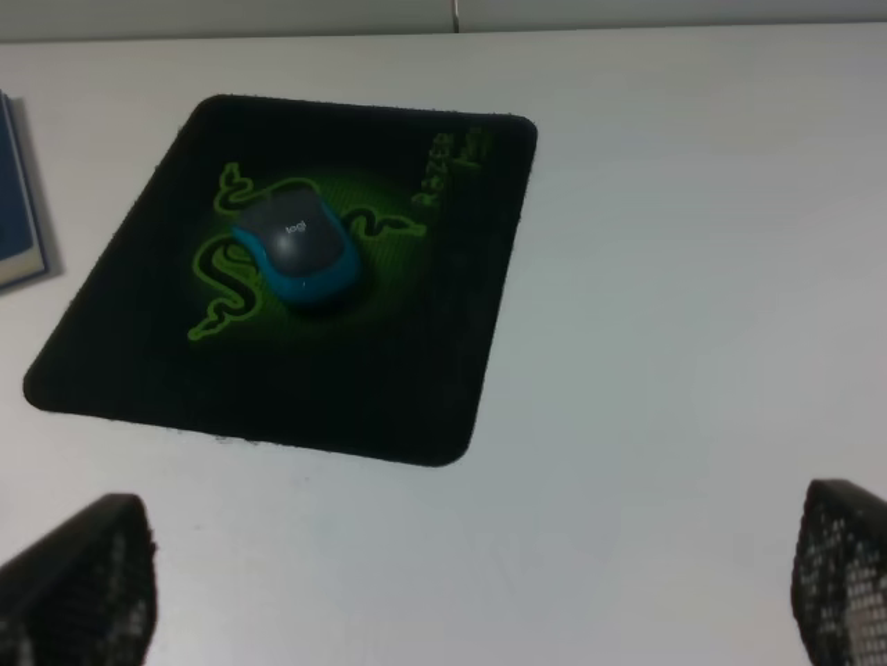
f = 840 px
Prompt: is the mouse seen at [300, 243] thinner than 20 millimetres across
Write 1 for yes and 0 for no.
Response: 0

Prompt: For the log: distance between the mouse seen at [300, 243] and the notebook seen at [22, 262]? Tell me briefly.
Response: Roughly 178 millimetres.

